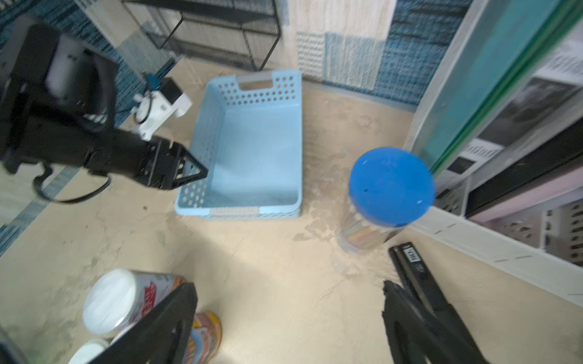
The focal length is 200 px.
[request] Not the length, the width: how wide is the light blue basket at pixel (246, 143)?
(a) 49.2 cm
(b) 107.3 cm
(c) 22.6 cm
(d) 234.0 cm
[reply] (c)
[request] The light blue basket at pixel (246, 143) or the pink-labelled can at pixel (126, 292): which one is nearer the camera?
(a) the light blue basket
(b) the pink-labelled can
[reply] (b)
